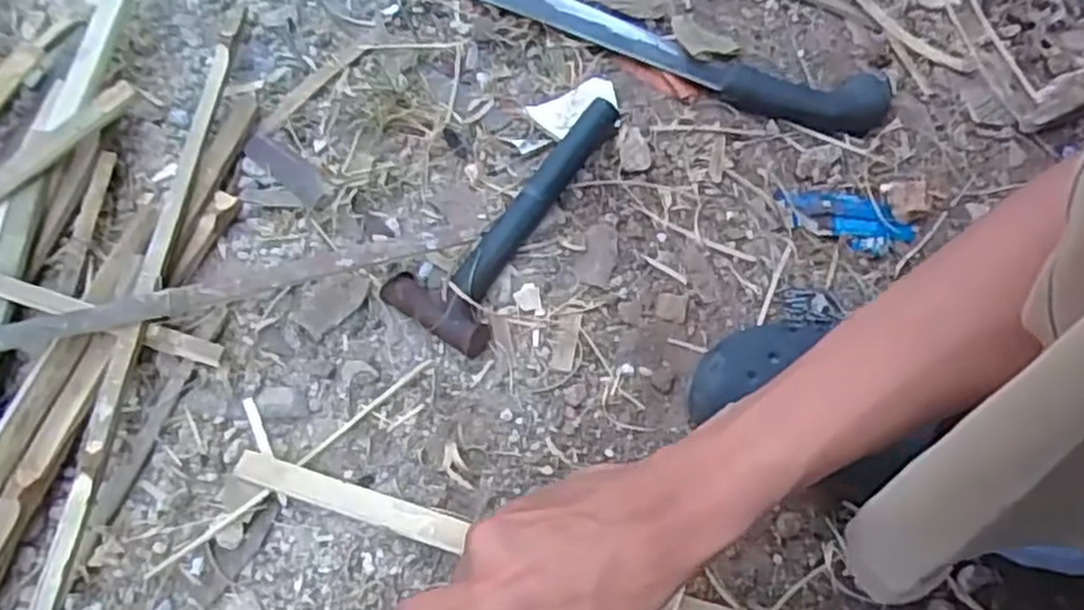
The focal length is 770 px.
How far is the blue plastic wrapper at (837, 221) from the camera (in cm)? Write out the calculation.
Edge pixels: (776, 191), (909, 242)
True size parallel to the image plane ≈ 11.8 cm
Size in pixels = sqrt((909 - 776)^2 + (242 - 191)^2) = 142 px
Depth = focal length * true size / size in pixels = 770 * 11.8 / 142 = 64.0 cm
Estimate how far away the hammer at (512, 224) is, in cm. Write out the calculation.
Edge pixels: (390, 306), (617, 108)
True size parallel to the image plane ≈ 23.0 cm
Size in pixels = sqrt((617 - 390)^2 + (306 - 108)^2) = 301 px
Depth = focal length * true size / size in pixels = 770 * 23.0 / 301 = 58.8 cm
